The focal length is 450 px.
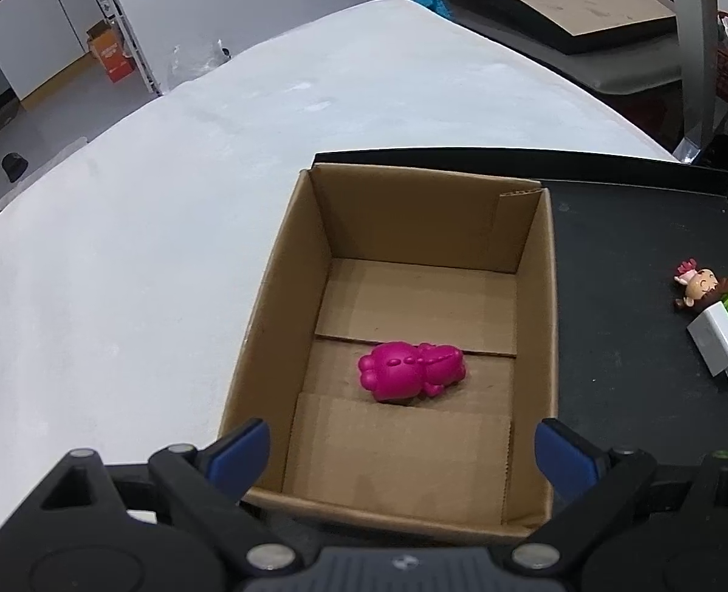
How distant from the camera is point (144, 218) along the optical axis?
454 mm

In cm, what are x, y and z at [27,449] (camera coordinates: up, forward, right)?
(-14.0, 32.7, -32.8)

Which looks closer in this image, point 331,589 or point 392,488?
point 331,589

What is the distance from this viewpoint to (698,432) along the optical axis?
0.248m

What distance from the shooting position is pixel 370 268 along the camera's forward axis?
0.345 metres

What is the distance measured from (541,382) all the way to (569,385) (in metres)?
0.092

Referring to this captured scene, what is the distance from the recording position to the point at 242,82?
57.4cm

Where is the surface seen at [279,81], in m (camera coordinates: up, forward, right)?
(0.287, 0.553, -0.117)

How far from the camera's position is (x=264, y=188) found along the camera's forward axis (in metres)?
0.441

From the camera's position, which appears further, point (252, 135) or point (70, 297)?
point (252, 135)

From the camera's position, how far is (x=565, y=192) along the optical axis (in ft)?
1.203

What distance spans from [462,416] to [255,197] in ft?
0.959

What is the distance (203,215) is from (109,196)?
17.1 cm

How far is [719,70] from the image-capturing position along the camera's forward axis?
1.391ft

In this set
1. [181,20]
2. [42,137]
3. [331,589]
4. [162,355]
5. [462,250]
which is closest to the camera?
[331,589]

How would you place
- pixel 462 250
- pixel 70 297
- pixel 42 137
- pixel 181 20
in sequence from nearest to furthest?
pixel 462 250 → pixel 70 297 → pixel 181 20 → pixel 42 137

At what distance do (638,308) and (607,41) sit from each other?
0.475 meters

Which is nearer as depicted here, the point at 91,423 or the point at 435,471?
the point at 435,471

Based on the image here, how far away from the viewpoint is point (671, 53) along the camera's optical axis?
1.782ft

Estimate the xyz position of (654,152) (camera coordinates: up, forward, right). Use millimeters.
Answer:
(153, 381, 296)

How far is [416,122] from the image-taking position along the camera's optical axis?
0.457 m

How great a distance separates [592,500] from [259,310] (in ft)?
0.640

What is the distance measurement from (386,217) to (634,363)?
0.683 feet
